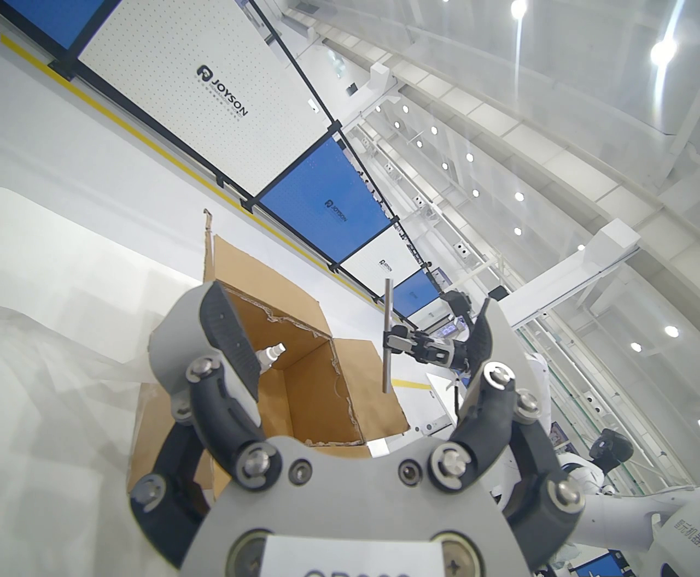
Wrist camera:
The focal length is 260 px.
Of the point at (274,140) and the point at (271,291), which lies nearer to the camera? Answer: point at (271,291)
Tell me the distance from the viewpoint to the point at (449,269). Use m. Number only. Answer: 6.62
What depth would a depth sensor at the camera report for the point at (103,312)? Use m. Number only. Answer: 0.38
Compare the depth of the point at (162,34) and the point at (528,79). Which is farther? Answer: point at (528,79)
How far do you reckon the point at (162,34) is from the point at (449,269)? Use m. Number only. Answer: 6.39
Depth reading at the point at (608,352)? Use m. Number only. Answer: 5.46
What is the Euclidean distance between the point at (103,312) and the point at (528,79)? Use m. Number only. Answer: 6.31
